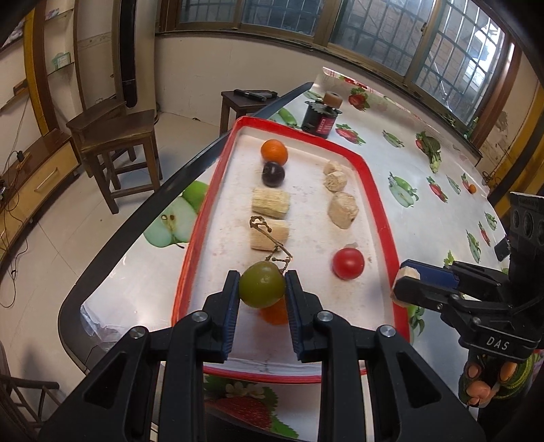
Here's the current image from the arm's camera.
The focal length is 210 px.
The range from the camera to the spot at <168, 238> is seven inches.
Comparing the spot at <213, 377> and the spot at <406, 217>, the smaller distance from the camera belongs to the spot at <213, 377>.
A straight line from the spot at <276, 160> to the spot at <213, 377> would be nine inches long.
